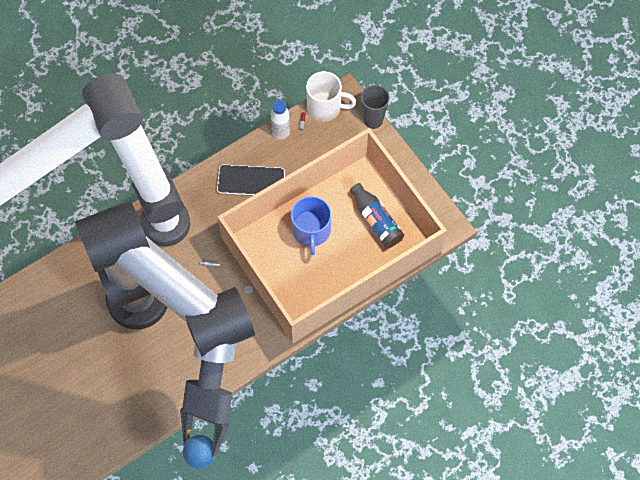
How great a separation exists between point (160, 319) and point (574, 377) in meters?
1.325

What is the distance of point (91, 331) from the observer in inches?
106.32

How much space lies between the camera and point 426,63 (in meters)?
3.853

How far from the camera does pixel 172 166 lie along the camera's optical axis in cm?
371.2

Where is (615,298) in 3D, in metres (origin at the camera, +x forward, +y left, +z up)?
(3.554, -0.856, -0.170)

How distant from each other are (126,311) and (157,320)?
2.78 inches

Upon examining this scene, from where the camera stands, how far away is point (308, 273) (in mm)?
2752

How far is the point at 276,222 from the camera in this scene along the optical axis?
9.183 ft

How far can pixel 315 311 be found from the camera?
259.3 cm

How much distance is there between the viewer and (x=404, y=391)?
3.445 m

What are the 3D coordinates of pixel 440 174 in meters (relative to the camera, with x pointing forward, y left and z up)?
(3.705, -0.364, 0.198)

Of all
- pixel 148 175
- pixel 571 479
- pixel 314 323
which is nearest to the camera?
pixel 148 175

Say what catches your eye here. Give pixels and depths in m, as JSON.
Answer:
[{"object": "bottle", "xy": [377, 217], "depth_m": 2.748}, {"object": "phone", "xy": [247, 179], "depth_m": 2.835}]

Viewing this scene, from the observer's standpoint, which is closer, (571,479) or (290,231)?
(290,231)

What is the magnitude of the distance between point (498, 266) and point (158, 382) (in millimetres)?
1299

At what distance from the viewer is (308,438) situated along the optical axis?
133.59 inches

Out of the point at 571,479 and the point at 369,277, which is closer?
the point at 369,277

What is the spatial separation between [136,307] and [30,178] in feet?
1.511
